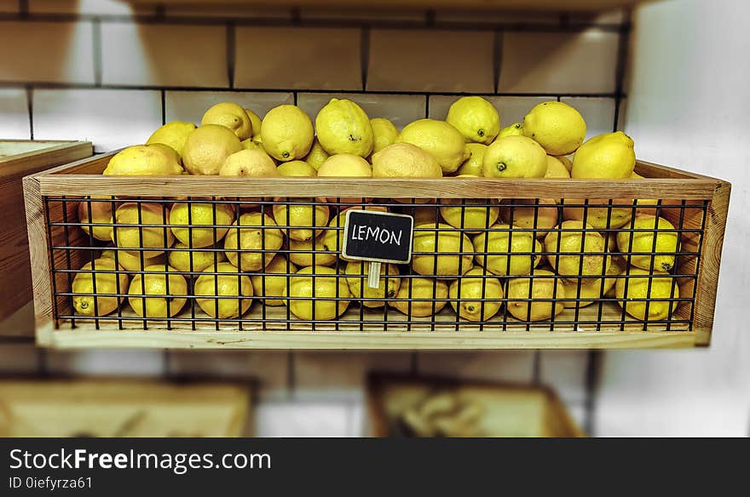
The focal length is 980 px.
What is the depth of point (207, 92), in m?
1.412
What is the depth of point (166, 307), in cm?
106.6
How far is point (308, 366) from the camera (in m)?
0.893
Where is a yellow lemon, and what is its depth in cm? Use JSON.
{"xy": [143, 162], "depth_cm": 107.6}
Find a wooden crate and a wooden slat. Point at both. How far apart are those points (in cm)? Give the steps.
Wooden crate: at (372, 333), depth ~ 106.1 cm
Wooden slat: at (377, 185), depth ~ 102.1 cm
Gap across the image ~ 15.7 cm
Depth gap = 106.1 - 102.1 = 4.0 cm
Total distance = sqrt(gap across the image**2 + depth gap**2) = sqrt(15.7**2 + 4.0**2) = 16.2 cm
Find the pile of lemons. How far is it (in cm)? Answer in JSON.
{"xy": [314, 232], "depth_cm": 104.1}
